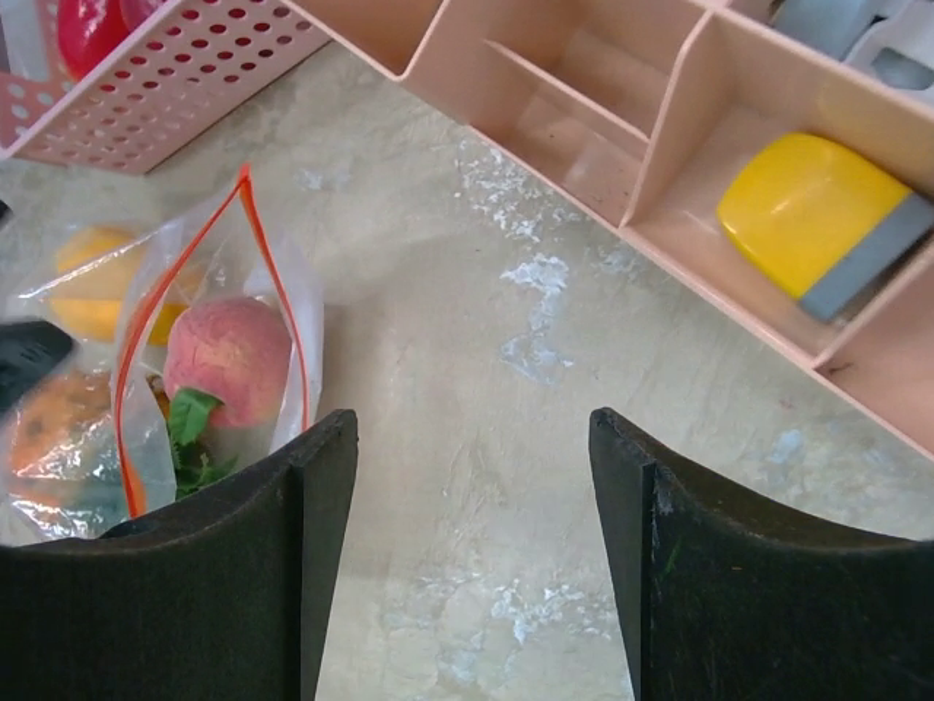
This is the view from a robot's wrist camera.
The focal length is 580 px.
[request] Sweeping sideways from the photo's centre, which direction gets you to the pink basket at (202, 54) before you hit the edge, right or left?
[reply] left
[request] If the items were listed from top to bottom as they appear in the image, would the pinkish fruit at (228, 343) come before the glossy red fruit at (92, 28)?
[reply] no
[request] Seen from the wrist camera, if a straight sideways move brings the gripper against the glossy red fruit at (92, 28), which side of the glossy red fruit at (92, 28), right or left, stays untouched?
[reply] left
